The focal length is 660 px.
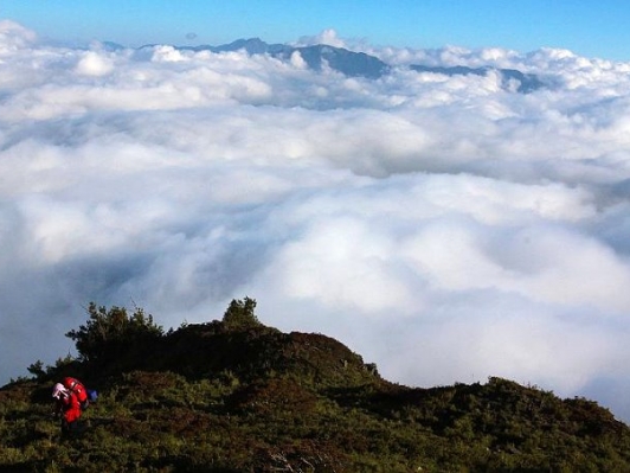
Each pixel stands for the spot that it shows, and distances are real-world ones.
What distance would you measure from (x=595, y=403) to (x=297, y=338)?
12370mm

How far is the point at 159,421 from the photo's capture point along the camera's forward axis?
16864 mm

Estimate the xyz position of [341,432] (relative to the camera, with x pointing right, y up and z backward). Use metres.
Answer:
(0.69, -5.05, -16.92)

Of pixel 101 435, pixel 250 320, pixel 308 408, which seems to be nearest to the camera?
pixel 101 435

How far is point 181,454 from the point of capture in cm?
1380

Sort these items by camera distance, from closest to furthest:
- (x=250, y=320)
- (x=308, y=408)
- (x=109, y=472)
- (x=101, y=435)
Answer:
(x=109, y=472)
(x=101, y=435)
(x=308, y=408)
(x=250, y=320)

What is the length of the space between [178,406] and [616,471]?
40.0 feet

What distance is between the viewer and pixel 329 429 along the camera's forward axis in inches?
675

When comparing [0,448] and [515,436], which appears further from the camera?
[515,436]

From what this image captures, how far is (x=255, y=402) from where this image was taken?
19.8 metres

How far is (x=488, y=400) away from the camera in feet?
68.3

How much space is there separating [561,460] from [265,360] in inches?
488

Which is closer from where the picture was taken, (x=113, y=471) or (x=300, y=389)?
(x=113, y=471)

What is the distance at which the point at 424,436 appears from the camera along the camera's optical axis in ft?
56.7

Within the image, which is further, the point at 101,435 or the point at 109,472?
the point at 101,435

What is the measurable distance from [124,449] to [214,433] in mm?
2520

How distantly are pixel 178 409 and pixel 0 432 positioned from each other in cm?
456

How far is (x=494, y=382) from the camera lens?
891 inches

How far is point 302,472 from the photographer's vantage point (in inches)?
489

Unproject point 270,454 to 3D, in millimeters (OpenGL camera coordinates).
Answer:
(-897, -4407, -13238)

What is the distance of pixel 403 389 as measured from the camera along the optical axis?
23949 millimetres

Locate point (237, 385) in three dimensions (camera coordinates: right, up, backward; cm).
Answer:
(-270, -521, -2286)

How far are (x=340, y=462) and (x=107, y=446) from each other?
519cm
